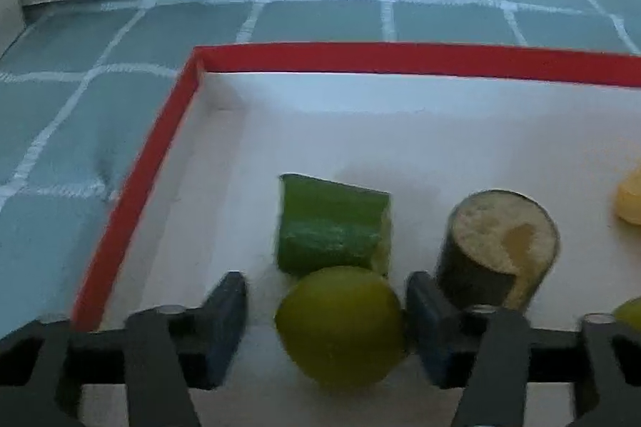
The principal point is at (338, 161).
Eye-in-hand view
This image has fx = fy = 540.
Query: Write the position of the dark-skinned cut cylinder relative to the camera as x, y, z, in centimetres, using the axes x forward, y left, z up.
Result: (14.9, -5.0, -2.6)
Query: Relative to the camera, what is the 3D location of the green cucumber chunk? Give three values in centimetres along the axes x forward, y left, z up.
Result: (15.8, -0.2, -2.1)
